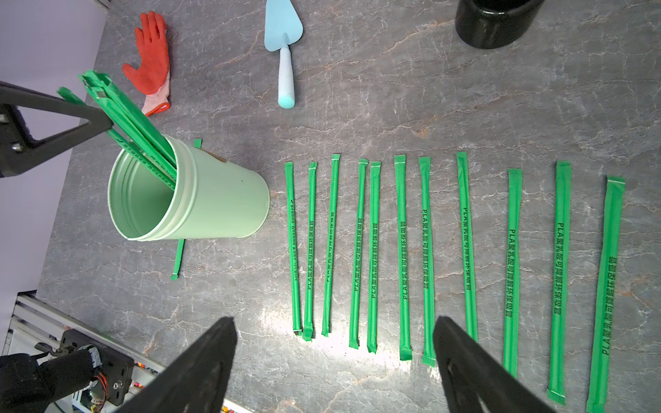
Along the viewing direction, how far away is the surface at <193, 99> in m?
0.452 m.
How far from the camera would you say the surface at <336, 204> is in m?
0.335 m.
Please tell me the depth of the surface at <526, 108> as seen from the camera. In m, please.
0.278 m.
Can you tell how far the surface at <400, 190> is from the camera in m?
0.308 m.
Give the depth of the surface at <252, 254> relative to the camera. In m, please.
0.366 m.
